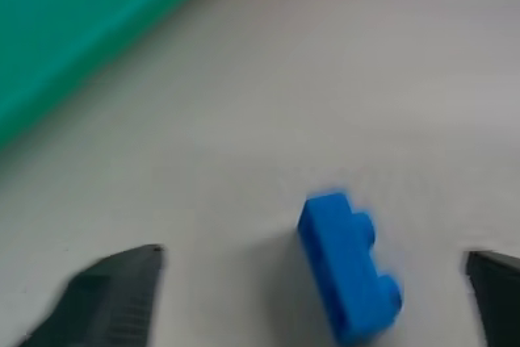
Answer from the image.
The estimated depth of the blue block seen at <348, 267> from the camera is 113 mm.
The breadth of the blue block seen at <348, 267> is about 14 mm.
